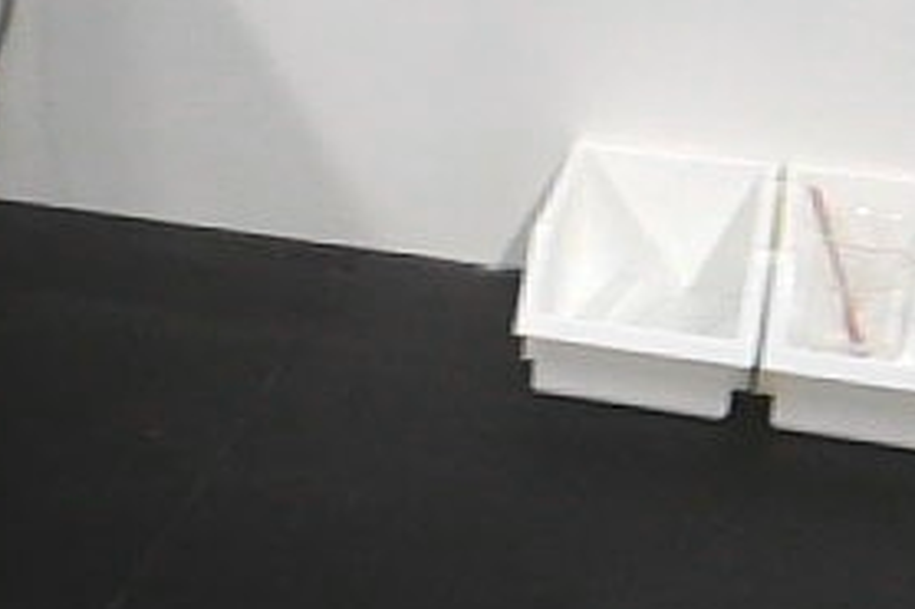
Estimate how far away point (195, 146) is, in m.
1.378
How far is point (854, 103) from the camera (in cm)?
119.6
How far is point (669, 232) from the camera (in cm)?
125.3
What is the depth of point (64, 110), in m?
1.405
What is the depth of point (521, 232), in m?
1.300
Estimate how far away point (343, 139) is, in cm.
132.9
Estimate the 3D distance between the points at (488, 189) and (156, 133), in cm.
29.1
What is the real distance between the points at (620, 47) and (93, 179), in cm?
47.1
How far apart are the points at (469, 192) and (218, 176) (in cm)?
21.7
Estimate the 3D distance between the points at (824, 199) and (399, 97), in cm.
33.6
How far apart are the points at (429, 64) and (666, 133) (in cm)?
19.1
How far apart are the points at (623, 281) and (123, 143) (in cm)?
44.3
